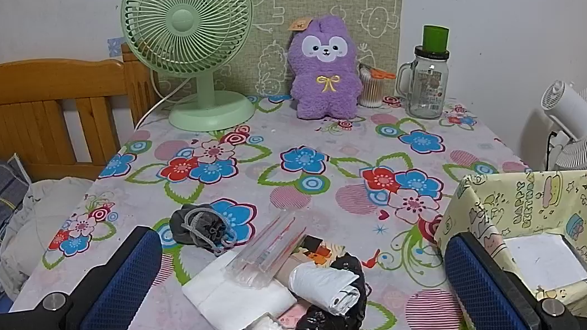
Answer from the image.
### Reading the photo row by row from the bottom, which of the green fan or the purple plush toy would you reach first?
the purple plush toy

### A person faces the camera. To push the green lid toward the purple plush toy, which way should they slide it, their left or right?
right

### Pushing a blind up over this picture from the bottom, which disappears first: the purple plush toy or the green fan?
the purple plush toy

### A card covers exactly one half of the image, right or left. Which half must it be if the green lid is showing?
left

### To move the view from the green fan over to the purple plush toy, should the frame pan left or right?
right

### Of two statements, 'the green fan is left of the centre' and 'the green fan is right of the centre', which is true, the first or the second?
the first

